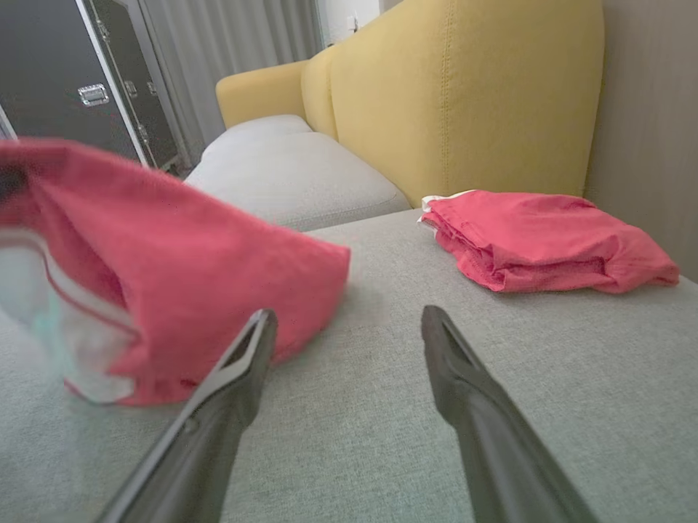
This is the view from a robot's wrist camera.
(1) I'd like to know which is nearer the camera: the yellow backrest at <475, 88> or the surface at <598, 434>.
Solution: The surface at <598, 434> is closer.
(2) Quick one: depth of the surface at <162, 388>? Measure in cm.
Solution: 22.5 cm from the camera.
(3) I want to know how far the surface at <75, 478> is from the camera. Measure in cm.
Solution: About 19.2 cm from the camera.
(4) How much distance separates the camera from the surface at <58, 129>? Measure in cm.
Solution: It's 222.3 cm away.
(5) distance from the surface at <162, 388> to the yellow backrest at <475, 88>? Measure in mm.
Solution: approx 600 mm
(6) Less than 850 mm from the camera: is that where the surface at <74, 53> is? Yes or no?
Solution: no
